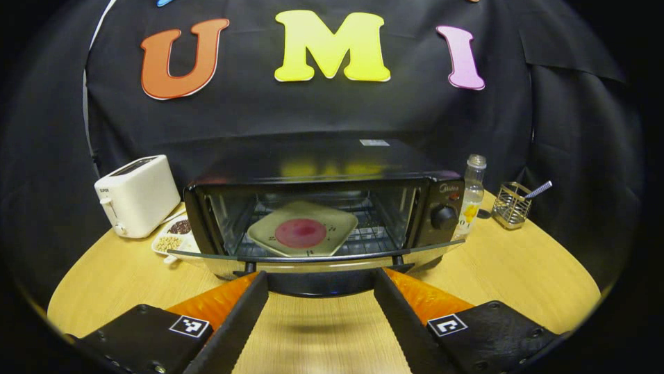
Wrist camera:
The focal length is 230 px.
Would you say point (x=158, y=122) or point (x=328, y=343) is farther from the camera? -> point (x=158, y=122)
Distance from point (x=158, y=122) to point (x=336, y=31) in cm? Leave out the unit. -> 59.0
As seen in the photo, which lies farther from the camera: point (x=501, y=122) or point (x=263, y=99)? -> point (x=501, y=122)
